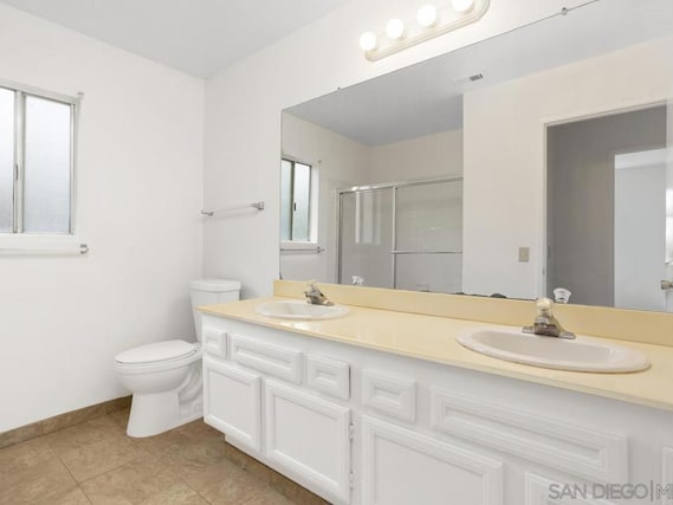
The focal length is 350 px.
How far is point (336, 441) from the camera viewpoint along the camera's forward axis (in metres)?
1.21

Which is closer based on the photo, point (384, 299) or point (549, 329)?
point (549, 329)

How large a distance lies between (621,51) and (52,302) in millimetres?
2889

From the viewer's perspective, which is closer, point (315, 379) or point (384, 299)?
point (315, 379)

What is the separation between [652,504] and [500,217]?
3.13ft

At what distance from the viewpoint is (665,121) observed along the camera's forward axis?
1149mm

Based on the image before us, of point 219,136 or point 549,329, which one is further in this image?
point 219,136

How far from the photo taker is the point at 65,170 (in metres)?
2.11

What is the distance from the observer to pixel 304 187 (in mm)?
2091

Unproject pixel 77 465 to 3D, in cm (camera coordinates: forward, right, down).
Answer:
(168, -129, 106)

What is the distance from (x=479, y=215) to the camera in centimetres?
149

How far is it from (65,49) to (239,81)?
1.02m

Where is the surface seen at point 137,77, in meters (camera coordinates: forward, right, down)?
(2.33, -1.36, -1.20)

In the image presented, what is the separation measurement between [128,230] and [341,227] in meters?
1.47

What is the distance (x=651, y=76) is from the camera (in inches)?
46.1

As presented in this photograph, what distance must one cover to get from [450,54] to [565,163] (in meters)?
0.68

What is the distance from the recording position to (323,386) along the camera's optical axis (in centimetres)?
125

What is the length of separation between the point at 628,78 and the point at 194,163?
255cm

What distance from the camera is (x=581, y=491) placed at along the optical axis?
813 millimetres

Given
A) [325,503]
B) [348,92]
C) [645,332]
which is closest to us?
[645,332]

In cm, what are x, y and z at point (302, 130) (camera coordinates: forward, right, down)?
(208, -21, -73)

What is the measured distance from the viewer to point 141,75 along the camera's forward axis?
2353mm

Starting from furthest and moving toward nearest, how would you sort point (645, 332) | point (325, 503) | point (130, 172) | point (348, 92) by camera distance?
point (130, 172)
point (348, 92)
point (325, 503)
point (645, 332)
